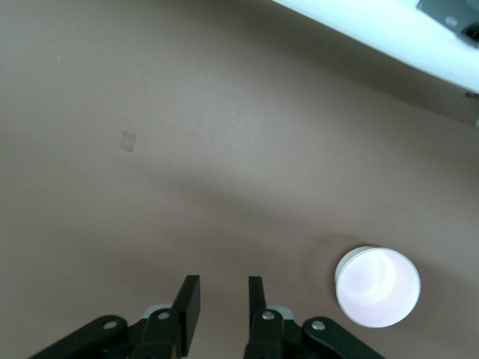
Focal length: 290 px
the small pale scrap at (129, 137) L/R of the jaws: Left
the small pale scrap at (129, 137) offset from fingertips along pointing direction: 12 inches
